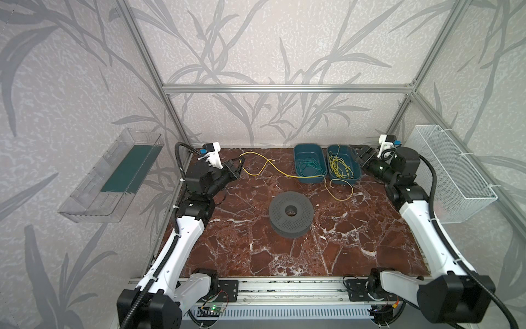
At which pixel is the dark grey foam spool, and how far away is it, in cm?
(294, 218), 87.3 cm
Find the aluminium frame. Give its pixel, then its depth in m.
(183, 132), 1.157 m
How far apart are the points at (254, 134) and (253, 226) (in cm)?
54.9
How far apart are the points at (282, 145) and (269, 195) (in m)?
0.386
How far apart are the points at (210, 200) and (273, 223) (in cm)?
36.2
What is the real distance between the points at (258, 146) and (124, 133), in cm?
68.6
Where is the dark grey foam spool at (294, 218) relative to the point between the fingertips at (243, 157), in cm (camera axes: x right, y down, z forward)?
19.7, 25.8, 14.4
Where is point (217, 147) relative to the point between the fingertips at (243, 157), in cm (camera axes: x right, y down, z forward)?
-7.7, -3.2, -6.7
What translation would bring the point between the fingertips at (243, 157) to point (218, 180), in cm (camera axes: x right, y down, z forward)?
-6.2, 7.5, -10.6
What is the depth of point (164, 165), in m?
1.020
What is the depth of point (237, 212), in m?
0.963
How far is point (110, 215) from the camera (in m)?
0.542
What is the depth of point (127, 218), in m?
0.771
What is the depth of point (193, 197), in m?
0.580
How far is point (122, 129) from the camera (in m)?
0.748
